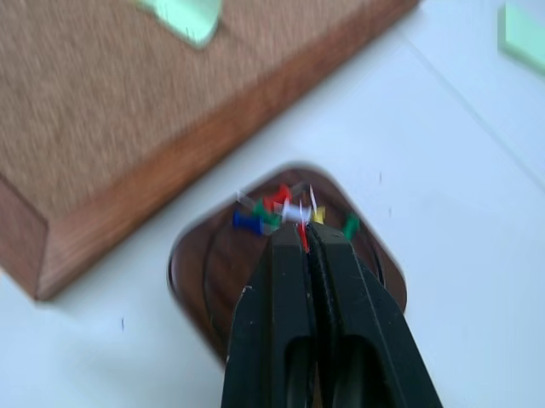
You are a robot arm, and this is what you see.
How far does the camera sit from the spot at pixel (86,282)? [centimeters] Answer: 12.1 cm
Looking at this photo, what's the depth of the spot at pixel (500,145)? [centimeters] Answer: 23.8 cm
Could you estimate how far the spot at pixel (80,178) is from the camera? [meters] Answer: 0.125 m
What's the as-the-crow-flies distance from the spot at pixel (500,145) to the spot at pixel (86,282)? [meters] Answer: 0.271 m
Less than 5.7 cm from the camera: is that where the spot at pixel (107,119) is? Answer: No
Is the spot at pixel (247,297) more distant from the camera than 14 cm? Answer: No
